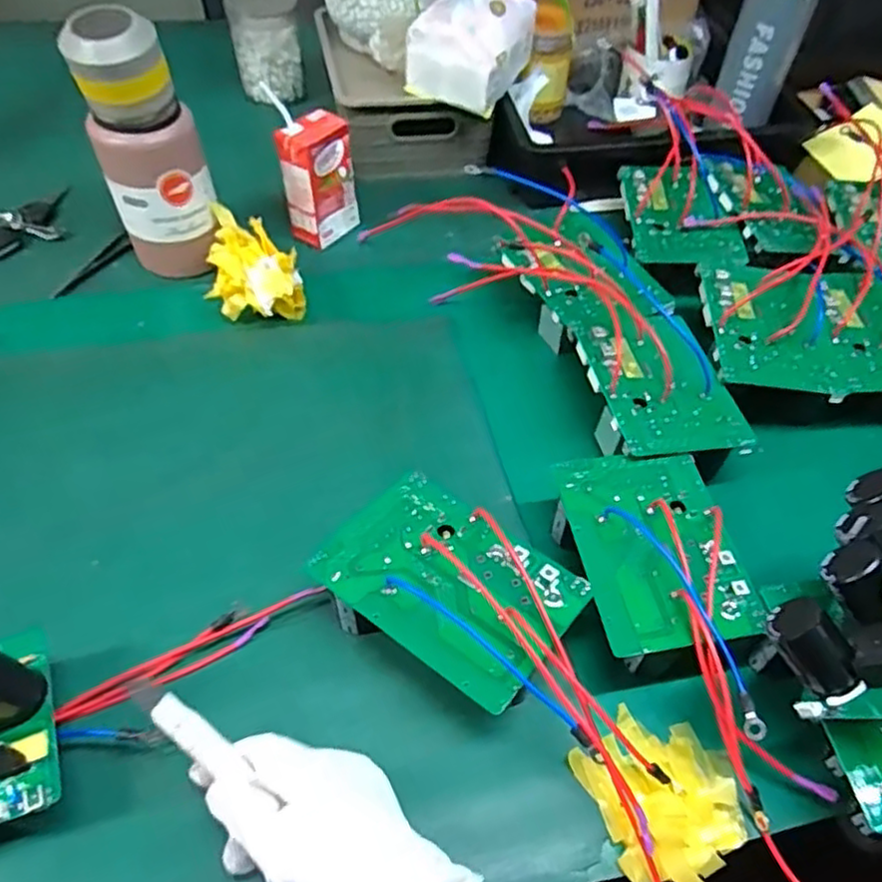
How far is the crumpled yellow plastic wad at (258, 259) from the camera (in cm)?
64.9
